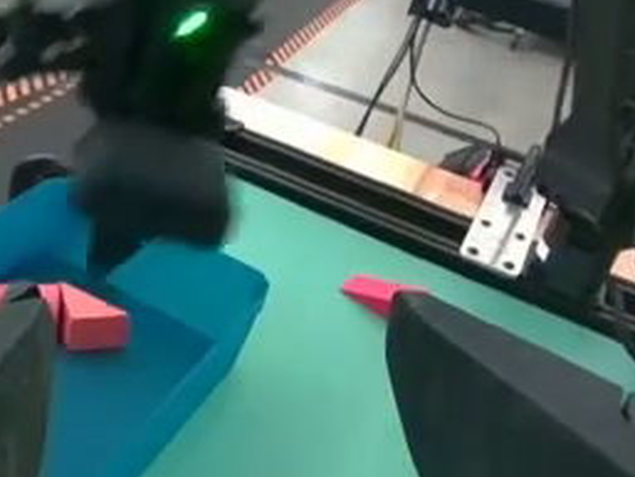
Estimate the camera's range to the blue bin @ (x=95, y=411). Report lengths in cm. roughly 48.5cm
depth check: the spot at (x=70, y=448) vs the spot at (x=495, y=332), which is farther the spot at (x=70, y=448)
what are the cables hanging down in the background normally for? Cables like those normally carry power or data to equipment.
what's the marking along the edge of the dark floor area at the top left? It has a striped border in orange-red and white.
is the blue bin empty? No, there are red blocks in it.
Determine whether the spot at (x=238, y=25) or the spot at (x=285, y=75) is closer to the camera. the spot at (x=238, y=25)
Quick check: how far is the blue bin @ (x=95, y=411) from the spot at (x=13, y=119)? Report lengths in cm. roughly 198.5cm
